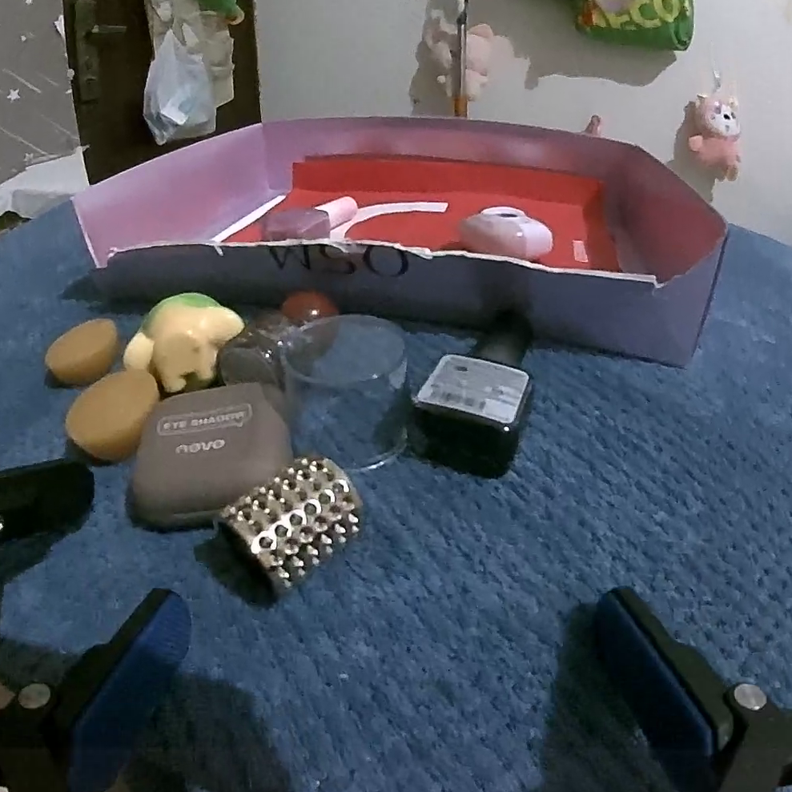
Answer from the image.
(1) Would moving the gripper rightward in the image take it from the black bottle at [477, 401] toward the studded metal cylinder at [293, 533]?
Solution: no
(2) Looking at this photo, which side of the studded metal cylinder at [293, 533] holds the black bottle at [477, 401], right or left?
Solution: right
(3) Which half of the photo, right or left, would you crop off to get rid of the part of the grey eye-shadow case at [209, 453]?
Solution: left
